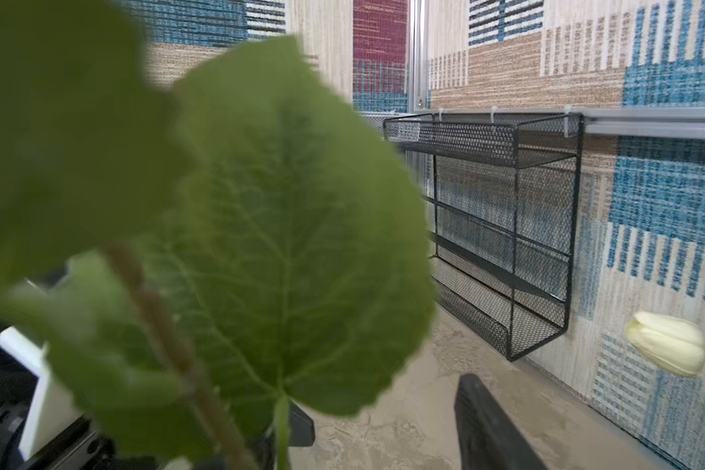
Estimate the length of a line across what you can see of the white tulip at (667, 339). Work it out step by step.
Real span ≈ 3.3 cm
Edges: (656, 364), (677, 318)
Apparent span = sqrt((677 - 656)^2 + (364 - 318)^2) = 51 px
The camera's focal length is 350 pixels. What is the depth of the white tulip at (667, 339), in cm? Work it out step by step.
Distance = focal length * real span / apparent span = 350 * 3.3 / 51 = 22.6 cm
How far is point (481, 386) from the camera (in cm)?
8.7
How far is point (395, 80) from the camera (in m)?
0.79
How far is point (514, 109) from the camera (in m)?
0.54
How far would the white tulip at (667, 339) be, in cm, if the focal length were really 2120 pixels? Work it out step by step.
Distance = focal length * real span / apparent span = 2120 * 3.3 / 51 = 137.2 cm
